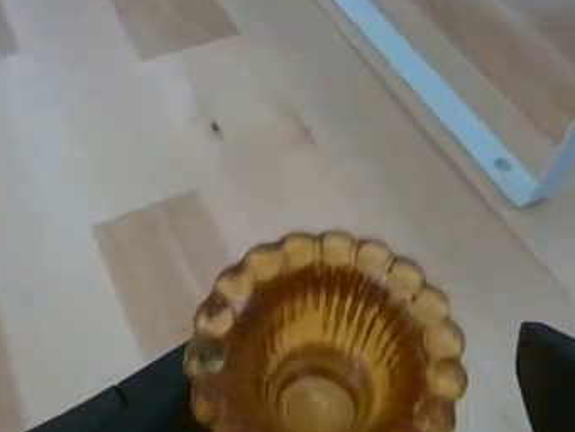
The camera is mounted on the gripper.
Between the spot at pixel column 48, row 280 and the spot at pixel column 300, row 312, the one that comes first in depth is the spot at pixel column 300, row 312.
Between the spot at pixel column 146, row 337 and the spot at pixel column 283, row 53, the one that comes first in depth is the spot at pixel column 146, row 337.
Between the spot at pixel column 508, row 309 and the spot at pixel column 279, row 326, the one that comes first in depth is the spot at pixel column 279, row 326.
